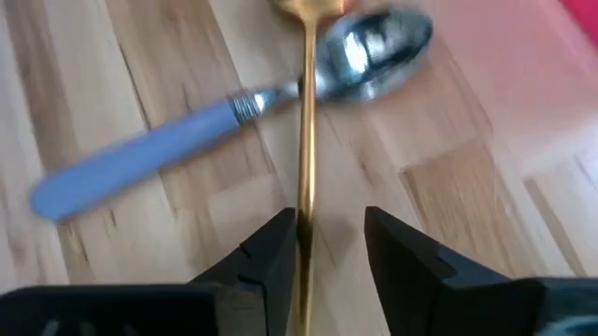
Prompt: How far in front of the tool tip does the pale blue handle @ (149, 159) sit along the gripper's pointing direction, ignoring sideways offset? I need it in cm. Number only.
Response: 1.4

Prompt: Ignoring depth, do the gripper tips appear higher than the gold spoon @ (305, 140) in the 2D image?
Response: no

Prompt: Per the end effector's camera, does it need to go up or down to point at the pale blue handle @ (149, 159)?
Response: up

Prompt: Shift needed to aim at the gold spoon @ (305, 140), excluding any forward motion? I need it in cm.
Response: 1.0 left, then 2.4 up

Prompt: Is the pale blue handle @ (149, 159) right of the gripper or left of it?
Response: left

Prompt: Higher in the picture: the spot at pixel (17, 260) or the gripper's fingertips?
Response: the gripper's fingertips

